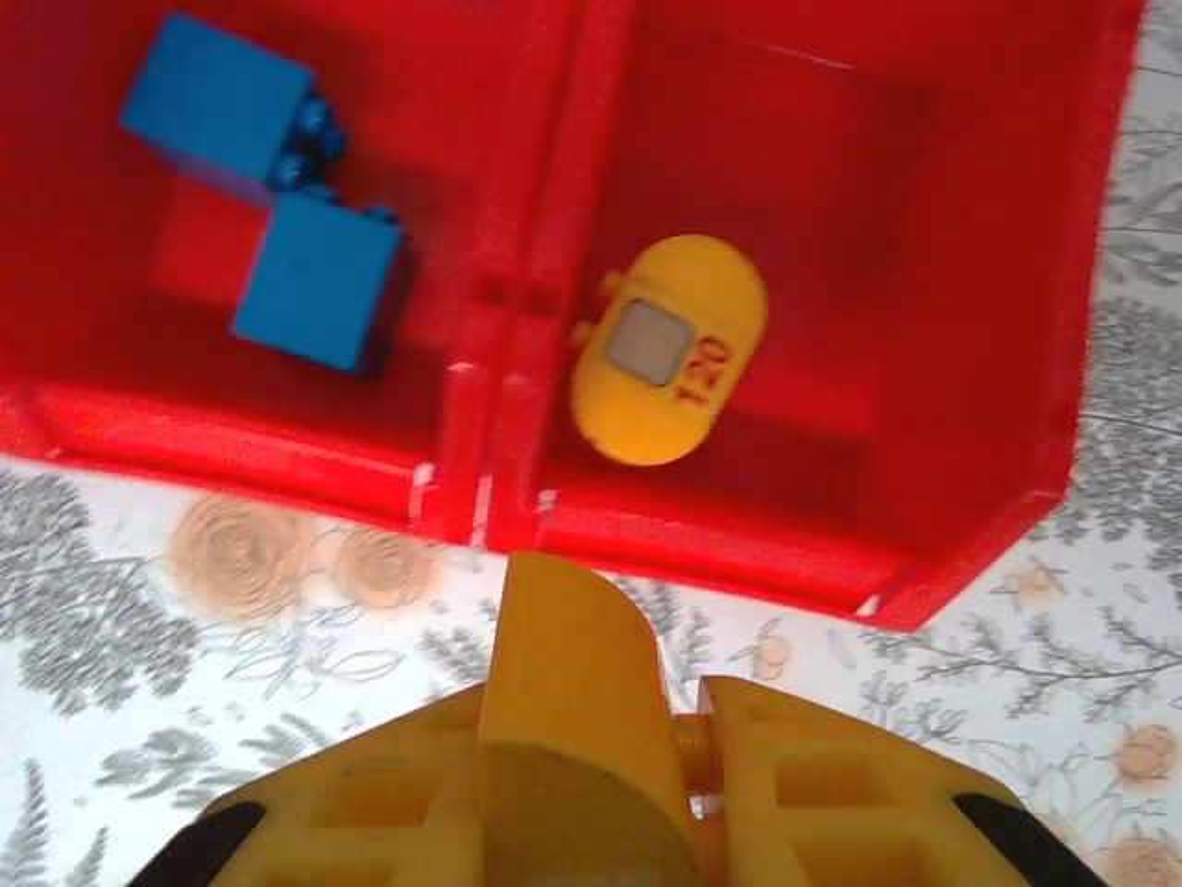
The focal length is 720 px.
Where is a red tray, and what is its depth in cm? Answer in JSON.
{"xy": [900, 156], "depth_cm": 22.9}
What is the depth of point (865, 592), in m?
0.188
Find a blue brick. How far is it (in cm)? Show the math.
Location: (325, 257)
Edges: (297, 353), (345, 209)
Size in the image = sqrt((345 - 297)^2 + (353 - 209)^2) = 152 px
Actual size ≈ 3.9 cm
Depth = focal length * actual size / size in the image = 720 * 3.9 / 152 = 18.5 cm
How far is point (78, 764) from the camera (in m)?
0.205
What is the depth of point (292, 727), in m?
0.210
